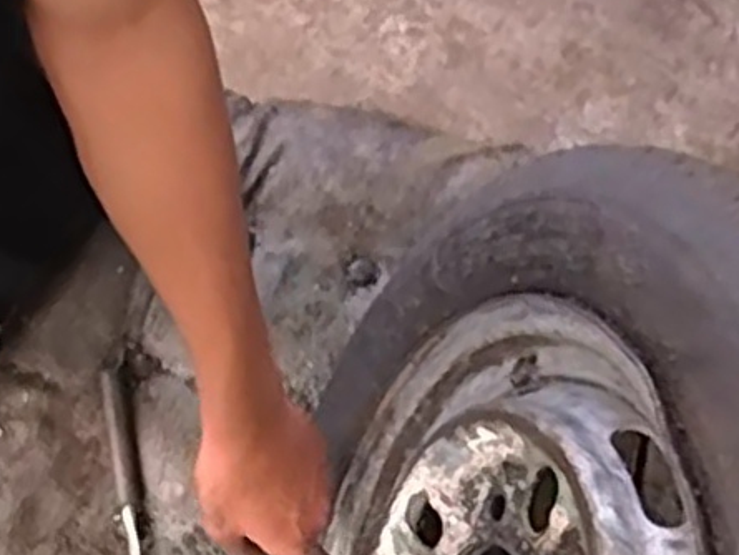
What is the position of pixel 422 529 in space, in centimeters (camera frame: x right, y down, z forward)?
(3.0, 14.5, 61.4)

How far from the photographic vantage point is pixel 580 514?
49.7 cm

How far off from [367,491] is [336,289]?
195 mm

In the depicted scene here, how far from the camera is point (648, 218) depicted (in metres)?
0.486

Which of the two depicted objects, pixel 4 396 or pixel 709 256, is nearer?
pixel 709 256

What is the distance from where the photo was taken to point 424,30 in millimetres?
1491

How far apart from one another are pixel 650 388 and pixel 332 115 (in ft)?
1.505

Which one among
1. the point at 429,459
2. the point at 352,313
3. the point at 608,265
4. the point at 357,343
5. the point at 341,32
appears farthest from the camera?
the point at 341,32

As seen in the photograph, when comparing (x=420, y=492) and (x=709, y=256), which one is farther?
(x=420, y=492)

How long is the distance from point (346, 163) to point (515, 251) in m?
0.290

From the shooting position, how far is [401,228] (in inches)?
32.75

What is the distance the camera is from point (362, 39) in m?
1.473

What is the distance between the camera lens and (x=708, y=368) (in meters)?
0.435

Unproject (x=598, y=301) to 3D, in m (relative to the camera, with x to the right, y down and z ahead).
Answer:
(0.109, 0.011, 0.519)

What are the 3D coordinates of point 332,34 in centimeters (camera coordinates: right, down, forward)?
(-5.1, -34.1, 146.8)

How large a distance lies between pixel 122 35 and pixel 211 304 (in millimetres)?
154

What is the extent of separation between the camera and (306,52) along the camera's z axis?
1.453 meters

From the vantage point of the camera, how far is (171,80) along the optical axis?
44.9cm

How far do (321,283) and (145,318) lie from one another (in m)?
0.141

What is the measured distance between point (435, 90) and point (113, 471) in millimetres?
836

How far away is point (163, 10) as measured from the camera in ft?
1.413

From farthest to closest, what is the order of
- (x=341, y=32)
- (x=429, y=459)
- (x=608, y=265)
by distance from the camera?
(x=341, y=32) > (x=429, y=459) > (x=608, y=265)

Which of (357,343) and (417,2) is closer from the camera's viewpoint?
(357,343)
